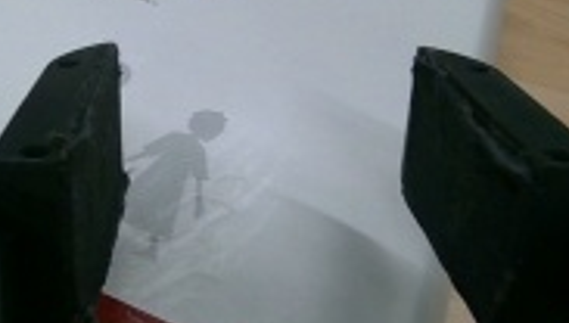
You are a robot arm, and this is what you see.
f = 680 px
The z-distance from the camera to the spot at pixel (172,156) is 12 cm.
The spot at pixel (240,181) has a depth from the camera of 12 cm.
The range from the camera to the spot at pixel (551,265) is 8 cm.
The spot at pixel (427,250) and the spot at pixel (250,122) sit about 4 cm from each other.
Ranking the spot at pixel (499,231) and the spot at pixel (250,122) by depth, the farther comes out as the spot at pixel (250,122).
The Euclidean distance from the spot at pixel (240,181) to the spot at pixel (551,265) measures 6 cm.
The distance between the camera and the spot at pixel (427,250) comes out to 12 cm.
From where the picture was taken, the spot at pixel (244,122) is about 13 cm away.
